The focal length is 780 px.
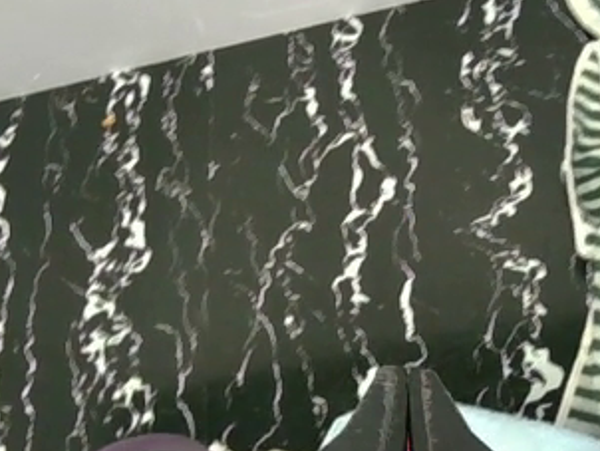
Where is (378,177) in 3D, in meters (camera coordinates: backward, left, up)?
(-0.632, -0.064, 0.038)

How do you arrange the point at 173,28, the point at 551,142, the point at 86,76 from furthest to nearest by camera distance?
the point at 86,76 → the point at 173,28 → the point at 551,142

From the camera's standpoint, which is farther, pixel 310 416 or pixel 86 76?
pixel 86 76

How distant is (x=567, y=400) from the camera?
0.50 m

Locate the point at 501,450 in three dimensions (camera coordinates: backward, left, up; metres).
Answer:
(-0.460, -0.124, -0.139)

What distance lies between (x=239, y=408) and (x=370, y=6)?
0.37 m

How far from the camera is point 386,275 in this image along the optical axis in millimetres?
592

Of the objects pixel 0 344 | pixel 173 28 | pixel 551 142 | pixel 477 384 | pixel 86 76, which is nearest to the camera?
pixel 477 384

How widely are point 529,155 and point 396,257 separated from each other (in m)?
0.13

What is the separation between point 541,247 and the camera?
1.832 ft

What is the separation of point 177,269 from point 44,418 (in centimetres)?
15.6

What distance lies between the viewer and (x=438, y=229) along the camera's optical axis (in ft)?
1.95

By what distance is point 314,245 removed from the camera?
2.050 feet

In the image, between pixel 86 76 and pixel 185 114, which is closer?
pixel 185 114

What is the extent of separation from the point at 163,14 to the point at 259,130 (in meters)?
0.13

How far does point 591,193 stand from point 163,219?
0.35 m

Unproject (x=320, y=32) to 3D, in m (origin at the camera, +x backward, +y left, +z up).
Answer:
(-0.720, -0.021, 0.173)

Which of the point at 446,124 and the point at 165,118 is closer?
the point at 446,124

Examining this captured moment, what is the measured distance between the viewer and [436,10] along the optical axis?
0.69 m

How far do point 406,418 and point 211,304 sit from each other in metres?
0.53

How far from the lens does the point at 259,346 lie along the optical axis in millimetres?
602

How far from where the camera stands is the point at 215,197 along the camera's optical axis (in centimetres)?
67.8

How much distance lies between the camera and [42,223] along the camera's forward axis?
729 mm
